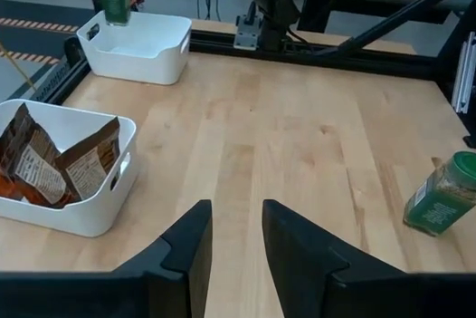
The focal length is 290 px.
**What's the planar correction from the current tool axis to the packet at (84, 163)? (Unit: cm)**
Aligning the claw with the packet at (84, 163) in the gripper frame takes 13.7 centimetres to the left and 4.3 centimetres down.

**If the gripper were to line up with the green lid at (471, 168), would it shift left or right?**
Hmm, right.

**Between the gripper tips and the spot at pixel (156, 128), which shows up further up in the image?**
The spot at pixel (156, 128) is further up in the image.

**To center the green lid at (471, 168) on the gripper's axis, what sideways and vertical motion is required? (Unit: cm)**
The gripper should go 26.6 centimetres to the right and 5.1 centimetres down.

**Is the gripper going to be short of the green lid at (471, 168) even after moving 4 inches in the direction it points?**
Yes

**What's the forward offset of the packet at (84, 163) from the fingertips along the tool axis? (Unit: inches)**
7.2 inches forward.

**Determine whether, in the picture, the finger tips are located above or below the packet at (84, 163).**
The finger tips appear below the packet at (84, 163) in the picture.

